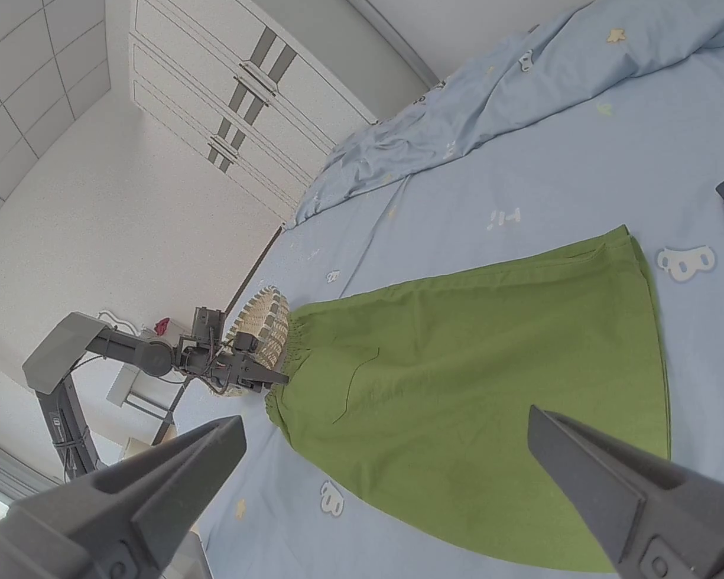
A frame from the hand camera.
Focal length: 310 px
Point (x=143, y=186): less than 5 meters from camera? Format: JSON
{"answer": true}
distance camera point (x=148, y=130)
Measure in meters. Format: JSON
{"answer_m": 2.752}
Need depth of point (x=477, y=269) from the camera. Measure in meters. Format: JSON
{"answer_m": 0.333}
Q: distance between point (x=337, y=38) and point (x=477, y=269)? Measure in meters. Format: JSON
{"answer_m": 1.403}
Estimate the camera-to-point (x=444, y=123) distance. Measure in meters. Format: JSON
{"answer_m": 0.585}
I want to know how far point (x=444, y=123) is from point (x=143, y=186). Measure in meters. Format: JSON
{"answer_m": 3.426}
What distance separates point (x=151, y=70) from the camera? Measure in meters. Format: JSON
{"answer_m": 1.465}
